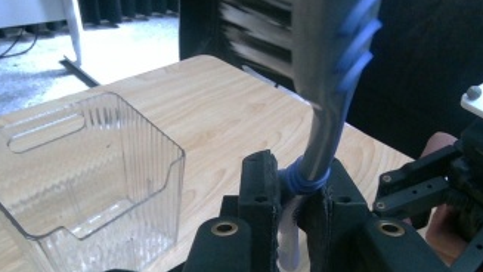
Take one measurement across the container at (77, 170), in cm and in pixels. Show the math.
Physical span: about 14.2 cm
Opposite edges: (41, 114), (147, 265)
Span in pixels = sqrt((147 - 41)^2 + (265 - 114)^2) = 184 px
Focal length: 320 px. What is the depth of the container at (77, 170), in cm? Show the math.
Depth = focal length * physical span / span in pixels = 320 * 14.2 / 184 = 24.7 cm
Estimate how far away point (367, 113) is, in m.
1.295
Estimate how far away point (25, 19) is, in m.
1.373
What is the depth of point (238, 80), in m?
0.560
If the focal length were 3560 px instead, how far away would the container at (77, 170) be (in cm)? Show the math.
Depth = focal length * physical span / span in pixels = 3560 * 14.2 / 184 = 274.7 cm
